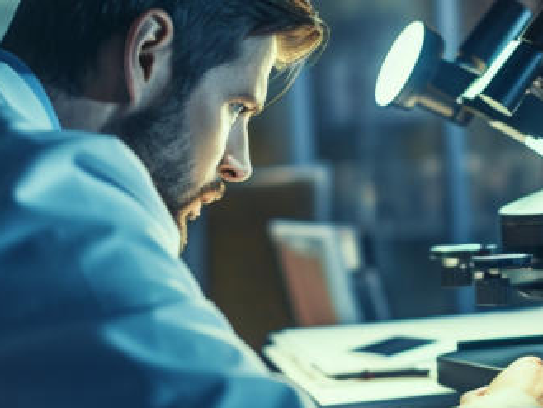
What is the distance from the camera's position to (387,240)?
17.7ft

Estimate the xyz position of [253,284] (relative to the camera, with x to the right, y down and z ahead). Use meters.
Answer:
(-0.05, 0.22, 3.32)

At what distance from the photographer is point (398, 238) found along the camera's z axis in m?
5.40

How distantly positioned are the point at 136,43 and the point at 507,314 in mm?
1058

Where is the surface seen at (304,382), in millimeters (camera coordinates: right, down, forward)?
(44, 235, 1621)

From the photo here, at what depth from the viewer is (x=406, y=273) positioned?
5400 millimetres

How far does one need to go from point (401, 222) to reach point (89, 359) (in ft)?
15.1

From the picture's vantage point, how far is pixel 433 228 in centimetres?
535

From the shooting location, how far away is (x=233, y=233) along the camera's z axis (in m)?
3.33

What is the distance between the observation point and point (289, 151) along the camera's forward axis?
17.3 ft

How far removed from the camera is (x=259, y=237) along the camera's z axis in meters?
3.34

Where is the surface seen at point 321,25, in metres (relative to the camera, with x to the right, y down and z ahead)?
(0.06, -0.20, 1.40)

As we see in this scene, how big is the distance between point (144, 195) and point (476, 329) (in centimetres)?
107

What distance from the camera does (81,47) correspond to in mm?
1232

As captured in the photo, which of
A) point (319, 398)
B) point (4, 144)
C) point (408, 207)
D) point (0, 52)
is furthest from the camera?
point (408, 207)

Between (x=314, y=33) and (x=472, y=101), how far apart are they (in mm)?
199

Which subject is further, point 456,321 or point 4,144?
point 456,321

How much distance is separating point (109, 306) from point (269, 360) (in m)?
1.10

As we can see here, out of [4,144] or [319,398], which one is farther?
[319,398]

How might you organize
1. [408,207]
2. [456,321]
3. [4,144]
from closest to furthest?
1. [4,144]
2. [456,321]
3. [408,207]

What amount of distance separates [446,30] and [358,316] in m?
2.97

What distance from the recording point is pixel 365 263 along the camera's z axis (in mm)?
2595
